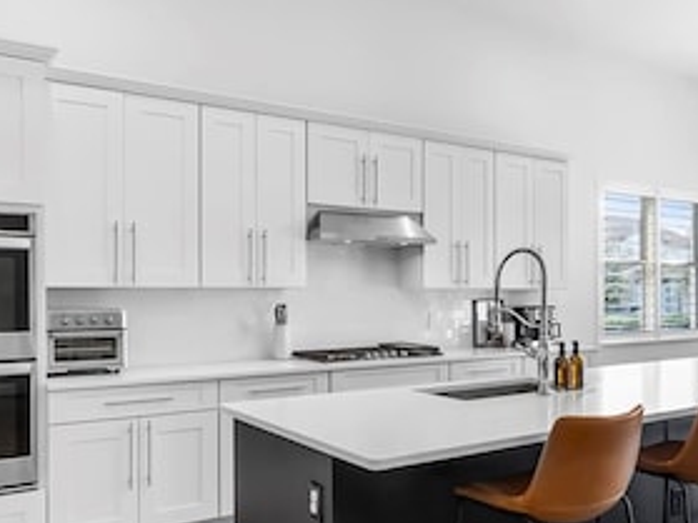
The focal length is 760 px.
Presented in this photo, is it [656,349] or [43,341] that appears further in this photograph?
[656,349]

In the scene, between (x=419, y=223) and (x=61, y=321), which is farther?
(x=419, y=223)

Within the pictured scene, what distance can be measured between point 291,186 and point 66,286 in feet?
4.57

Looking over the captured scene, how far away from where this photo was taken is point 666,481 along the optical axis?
2.76m

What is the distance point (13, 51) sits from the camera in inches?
146

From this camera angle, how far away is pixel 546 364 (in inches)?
125

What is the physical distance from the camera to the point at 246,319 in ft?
15.8

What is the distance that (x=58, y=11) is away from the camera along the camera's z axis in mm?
4422

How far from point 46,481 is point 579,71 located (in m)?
5.31

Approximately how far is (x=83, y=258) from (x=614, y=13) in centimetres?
429

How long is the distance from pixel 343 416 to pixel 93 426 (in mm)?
1693

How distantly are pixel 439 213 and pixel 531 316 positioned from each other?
4.32 feet

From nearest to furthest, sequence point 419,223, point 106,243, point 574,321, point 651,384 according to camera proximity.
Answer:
point 651,384
point 106,243
point 419,223
point 574,321

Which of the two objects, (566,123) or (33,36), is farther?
(566,123)

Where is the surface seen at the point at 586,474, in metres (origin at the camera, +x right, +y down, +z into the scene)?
(0.68, 0.60, 2.06)

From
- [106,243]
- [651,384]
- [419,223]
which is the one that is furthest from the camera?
[419,223]

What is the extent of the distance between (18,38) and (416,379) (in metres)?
2.92

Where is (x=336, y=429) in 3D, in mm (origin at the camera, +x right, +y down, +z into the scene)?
(-33, 518, 2322)

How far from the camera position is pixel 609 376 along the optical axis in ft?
12.0

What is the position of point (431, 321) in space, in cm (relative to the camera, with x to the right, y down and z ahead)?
(63, 45, 560)

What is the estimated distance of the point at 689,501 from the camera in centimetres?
292

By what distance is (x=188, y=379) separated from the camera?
12.9 feet

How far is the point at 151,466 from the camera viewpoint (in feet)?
12.6
